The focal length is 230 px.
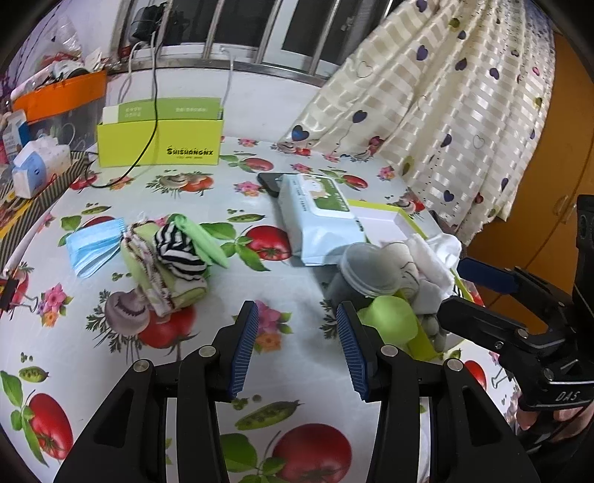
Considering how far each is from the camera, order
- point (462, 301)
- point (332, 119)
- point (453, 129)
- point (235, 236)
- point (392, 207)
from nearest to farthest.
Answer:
point (462, 301), point (235, 236), point (392, 207), point (332, 119), point (453, 129)

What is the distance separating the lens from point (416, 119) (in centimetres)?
55.8

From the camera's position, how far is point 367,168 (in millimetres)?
604

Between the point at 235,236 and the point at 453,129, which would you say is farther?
the point at 453,129

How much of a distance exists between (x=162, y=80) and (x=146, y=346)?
1.979ft

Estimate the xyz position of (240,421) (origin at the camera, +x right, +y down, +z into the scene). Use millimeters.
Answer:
(-43, 136, 139)

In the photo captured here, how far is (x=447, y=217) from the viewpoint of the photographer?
80.1cm

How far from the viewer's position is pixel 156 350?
159 millimetres

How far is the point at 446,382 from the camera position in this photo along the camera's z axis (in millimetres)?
55

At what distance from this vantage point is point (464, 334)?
8.6cm

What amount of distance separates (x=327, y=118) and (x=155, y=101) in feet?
1.386

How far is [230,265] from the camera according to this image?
0.829ft

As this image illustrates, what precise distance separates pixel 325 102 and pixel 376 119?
0.475 ft

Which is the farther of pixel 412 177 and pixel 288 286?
pixel 412 177

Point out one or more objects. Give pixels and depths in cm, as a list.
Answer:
- round green case (389,321): 17.6 cm

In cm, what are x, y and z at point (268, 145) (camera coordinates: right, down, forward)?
(-7.3, -28.4, 57.4)

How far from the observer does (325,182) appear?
0.316 metres

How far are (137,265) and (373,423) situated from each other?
0.880 feet
